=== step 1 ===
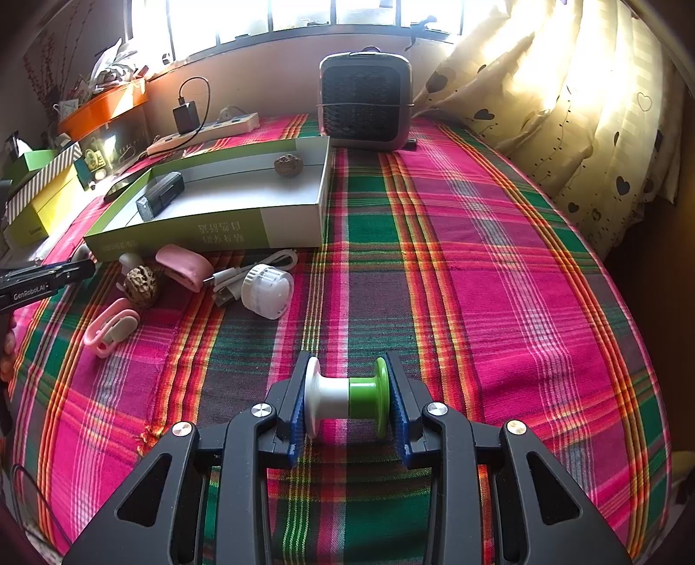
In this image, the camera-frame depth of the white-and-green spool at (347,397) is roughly 9.3 centimeters.
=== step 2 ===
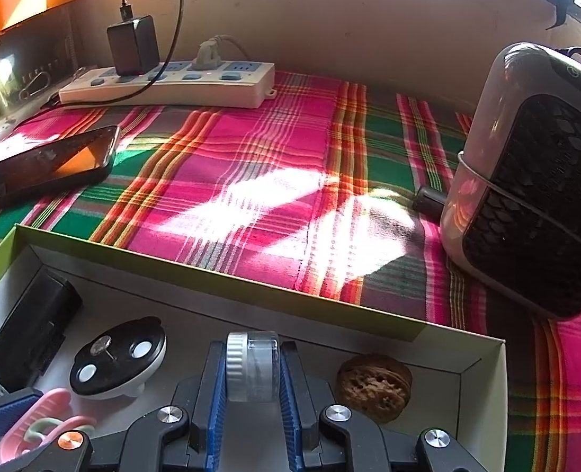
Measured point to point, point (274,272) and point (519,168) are 13.0 centimeters apart.
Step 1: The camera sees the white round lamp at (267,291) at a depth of 13.1 centimeters.
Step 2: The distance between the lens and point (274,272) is 16.4 centimeters.
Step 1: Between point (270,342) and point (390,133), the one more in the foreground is point (270,342).
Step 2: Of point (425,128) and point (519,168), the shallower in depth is point (519,168).
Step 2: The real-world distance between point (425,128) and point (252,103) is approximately 16.9 centimeters.
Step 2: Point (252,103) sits 28.4 centimeters from the camera.
